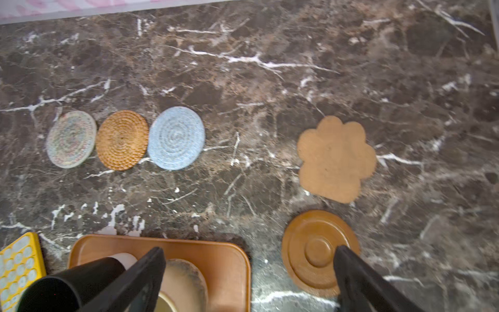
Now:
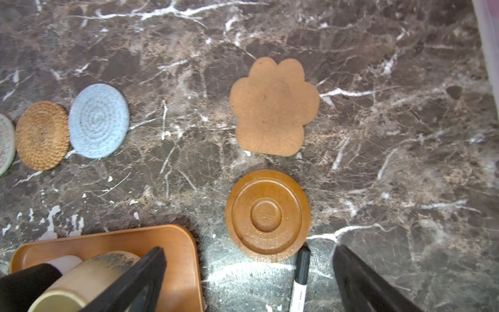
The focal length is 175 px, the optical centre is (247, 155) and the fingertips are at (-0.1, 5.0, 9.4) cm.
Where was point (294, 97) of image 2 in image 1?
[354, 154]
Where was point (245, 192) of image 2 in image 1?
[303, 227]
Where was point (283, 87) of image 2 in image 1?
[345, 144]
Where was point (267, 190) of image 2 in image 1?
[323, 230]
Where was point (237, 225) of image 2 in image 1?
[292, 256]
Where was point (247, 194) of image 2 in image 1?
[304, 230]
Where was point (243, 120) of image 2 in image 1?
[308, 164]
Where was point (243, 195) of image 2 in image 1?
[301, 229]
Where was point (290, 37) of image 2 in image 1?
[355, 103]
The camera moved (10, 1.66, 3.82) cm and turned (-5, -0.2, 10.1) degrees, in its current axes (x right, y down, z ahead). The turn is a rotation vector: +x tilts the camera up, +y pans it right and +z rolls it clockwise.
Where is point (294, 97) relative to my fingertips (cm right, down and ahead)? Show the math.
Same point in image 1: (354, 154)
Lens distortion: small
With the camera's turn undone = (354, 154) rotated by (5, 0.2, -10.1) degrees = (353, 120)
Shift in x = 353 - 294 = 59 px
Pixels from centre = 353 - 247 = 106 px
Depth = (focal length × move right - pixels from centre × move ahead) / shift = (175 × 10 - 106 × 3.82) / 59 = (1750 - 404.92) / 59 = 1345.08 / 59 = 22.8 cm
Right of the camera ≈ 6.0 cm
Down from the camera ≈ -7.1 cm
Offset = (right, down, depth) - fingertips = (6.0, -7.1, 22.8) - (-0.1, 5.0, 9.4) = (6.1, -12.1, 13.4) cm
Between the fingers? no
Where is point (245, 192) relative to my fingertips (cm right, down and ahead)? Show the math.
Same point in image 1: (303, 227)
Lens distortion: small
With the camera's turn undone = (303, 227) rotated by (5, 0.2, -10.1) degrees = (312, 199)
Shift in x = 312 - 245 = 67 px
Pixels from centre = 312 - 247 = 65 px
Depth = (focal length × move right - pixels from centre × move ahead) / shift = (175 × 10 - 65 × 3.82) / 67 = (1750 - 248.3) / 67 = 1501.7 / 67 = 22.4 cm
Right of the camera ≈ -0.3 cm
Down from the camera ≈ 4.4 cm
Offset = (right, down, depth) - fingertips = (-0.3, 4.4, 22.4) - (-0.1, 5.0, 9.4) = (-0.2, -0.6, 13.0) cm
Between the fingers? no
